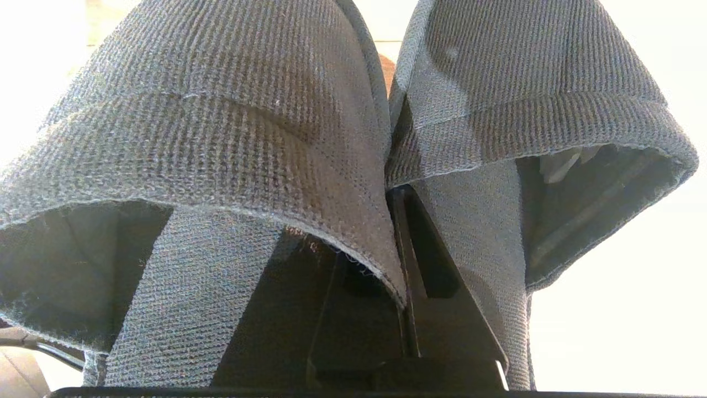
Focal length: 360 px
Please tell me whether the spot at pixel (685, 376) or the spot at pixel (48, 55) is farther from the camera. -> The spot at pixel (685, 376)
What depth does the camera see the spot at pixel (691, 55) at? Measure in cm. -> 37.5 cm
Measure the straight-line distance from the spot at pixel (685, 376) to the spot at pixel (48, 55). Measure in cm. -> 95.7 cm
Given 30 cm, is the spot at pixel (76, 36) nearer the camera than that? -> No
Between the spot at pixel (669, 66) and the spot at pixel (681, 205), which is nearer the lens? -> The spot at pixel (669, 66)
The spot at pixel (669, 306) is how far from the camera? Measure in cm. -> 49.5 cm
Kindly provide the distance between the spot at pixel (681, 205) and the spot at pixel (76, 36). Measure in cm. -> 74.1 cm
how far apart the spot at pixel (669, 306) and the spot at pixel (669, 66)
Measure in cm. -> 33.2 cm
